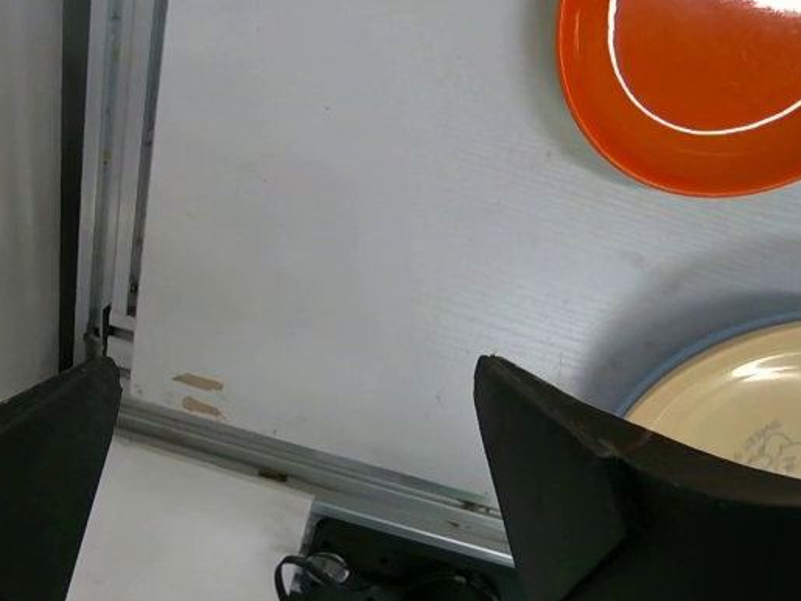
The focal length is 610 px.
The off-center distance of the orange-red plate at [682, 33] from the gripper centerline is 16 centimetres right.
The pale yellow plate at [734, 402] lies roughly 29 centimetres from the fingertips.
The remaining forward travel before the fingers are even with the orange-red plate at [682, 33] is 17 centimetres.
